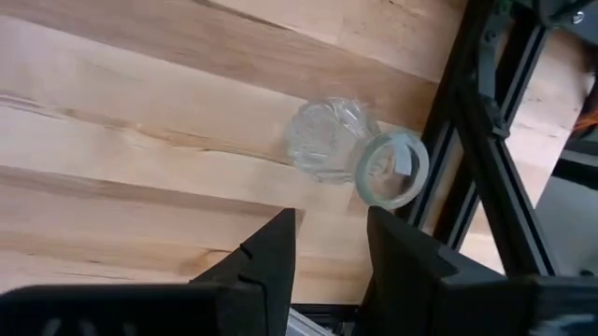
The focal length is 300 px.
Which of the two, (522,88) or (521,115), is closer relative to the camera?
(522,88)

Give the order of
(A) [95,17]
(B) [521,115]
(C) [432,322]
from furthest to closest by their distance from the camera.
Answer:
(B) [521,115] > (A) [95,17] > (C) [432,322]

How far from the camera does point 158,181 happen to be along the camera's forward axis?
21.6 cm

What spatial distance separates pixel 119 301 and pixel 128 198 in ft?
0.678

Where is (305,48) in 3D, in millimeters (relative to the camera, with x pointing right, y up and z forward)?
(0, 88, 221)

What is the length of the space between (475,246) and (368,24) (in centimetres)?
25.4

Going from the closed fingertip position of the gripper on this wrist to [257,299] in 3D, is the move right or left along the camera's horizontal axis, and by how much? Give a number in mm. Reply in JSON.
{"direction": "left", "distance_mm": 19}

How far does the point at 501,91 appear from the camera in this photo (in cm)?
26.5

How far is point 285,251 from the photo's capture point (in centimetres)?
7.7

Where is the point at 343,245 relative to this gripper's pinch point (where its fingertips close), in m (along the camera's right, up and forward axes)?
(0.026, -0.053, 0.173)

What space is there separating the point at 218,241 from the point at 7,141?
148 millimetres

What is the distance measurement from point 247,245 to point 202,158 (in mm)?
160

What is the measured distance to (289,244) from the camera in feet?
0.266

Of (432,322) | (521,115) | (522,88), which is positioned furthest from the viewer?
(521,115)

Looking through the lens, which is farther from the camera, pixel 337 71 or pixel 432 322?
pixel 337 71

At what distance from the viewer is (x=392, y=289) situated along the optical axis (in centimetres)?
8.3

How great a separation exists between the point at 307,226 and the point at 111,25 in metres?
0.200

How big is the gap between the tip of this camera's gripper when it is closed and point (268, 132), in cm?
13.5

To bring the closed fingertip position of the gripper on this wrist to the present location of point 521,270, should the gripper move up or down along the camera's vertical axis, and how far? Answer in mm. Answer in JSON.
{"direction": "down", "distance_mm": 41}

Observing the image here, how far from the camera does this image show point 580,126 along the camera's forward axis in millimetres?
337

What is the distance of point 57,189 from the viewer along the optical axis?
198mm

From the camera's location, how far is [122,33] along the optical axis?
0.606ft

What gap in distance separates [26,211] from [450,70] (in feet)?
1.082

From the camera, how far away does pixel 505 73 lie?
0.262 meters

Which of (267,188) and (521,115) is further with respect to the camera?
(521,115)

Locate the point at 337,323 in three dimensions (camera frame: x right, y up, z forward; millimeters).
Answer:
(33, -152, 296)

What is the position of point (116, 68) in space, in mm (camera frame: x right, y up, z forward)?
(-118, 63, 189)
